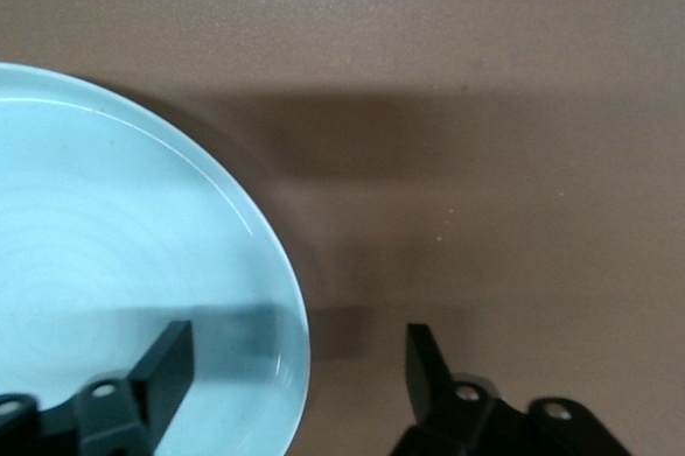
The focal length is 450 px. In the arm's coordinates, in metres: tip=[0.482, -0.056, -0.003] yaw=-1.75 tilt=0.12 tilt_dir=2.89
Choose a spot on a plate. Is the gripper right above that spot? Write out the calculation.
Plate: pixel (103, 229)
Spot straight below the gripper: (303, 342)
Gap right in the image ~ -0.066 m
Gap up in the image ~ 0.045 m
Image right, in the arm's axes = (cos(yaw), sin(yaw)) = (cos(-1.75), sin(-1.75)) = (-0.178, -0.984)
Image up, in the arm's axes = (-sin(yaw), cos(yaw)) = (0.984, -0.178)
Move = gap right * image right + gap up * image up = -0.066 * (-0.178, -0.984) + 0.045 * (0.984, -0.178) = (0.056, 0.057) m
New position = tip + move = (0.482, -0.056) + (0.056, 0.057) = (0.538, 0.001) m
Length of the move = sqrt(0.056**2 + 0.057**2) = 0.080 m
Lined up (within 0.02 m)? 0.080 >= 0.02, so no
